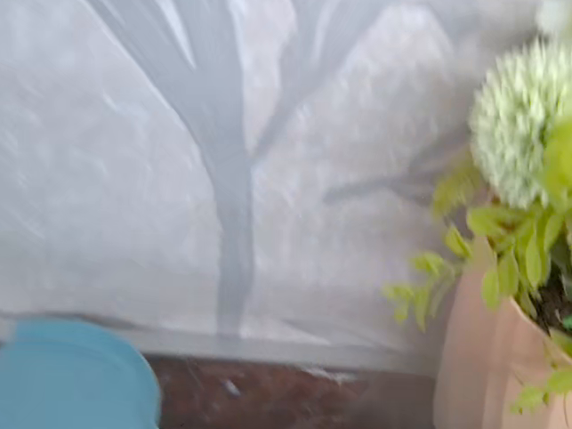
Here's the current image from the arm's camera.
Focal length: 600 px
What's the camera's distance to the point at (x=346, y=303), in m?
around 0.494m

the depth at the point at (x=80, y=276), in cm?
around 48.7cm

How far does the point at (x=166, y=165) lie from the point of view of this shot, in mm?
around 427mm

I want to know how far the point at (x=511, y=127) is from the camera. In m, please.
around 0.231m

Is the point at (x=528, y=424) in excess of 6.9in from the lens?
yes

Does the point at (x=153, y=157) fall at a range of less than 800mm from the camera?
yes

